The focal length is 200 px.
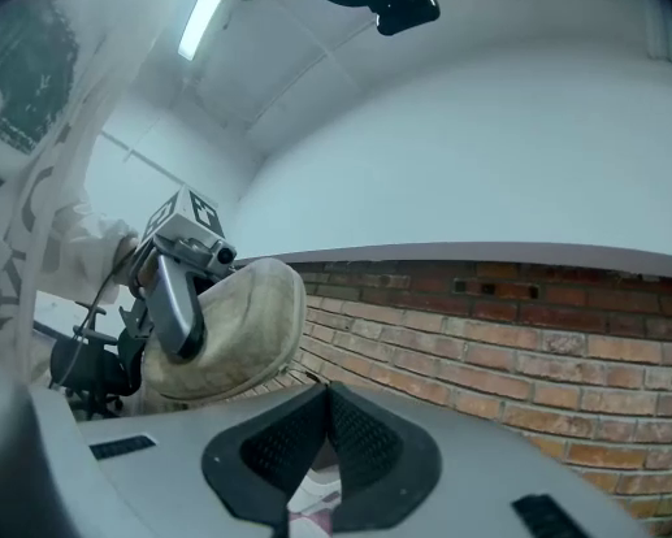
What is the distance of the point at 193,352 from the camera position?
9.8 centimetres

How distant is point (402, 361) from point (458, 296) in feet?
0.782

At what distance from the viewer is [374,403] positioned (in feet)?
0.248

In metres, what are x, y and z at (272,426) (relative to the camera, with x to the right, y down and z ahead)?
(-0.025, 0.060, 0.060)

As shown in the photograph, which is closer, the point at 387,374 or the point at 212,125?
the point at 387,374

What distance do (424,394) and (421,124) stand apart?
0.894 m

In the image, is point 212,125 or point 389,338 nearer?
point 389,338

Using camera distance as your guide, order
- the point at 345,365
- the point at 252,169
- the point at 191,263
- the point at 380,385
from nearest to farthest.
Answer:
1. the point at 191,263
2. the point at 380,385
3. the point at 345,365
4. the point at 252,169

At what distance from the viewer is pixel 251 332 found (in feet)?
0.333

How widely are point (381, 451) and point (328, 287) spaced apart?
76.8cm

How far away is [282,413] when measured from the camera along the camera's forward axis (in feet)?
0.223

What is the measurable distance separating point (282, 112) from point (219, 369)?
187.1 centimetres

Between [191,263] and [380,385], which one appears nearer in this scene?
[191,263]

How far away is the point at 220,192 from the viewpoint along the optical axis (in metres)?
1.628

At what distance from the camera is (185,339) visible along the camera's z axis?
95 mm

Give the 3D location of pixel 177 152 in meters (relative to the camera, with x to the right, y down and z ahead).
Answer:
(-1.318, -1.014, 1.280)

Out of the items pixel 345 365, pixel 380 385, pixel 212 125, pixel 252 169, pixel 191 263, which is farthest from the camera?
pixel 252 169

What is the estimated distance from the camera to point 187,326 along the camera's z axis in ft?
0.326

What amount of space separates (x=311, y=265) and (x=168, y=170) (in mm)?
1530

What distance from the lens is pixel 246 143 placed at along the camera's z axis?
5.622 feet

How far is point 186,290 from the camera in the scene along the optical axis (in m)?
0.122

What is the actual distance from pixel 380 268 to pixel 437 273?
205mm

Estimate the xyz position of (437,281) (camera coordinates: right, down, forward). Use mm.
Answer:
(298, 32, 540)
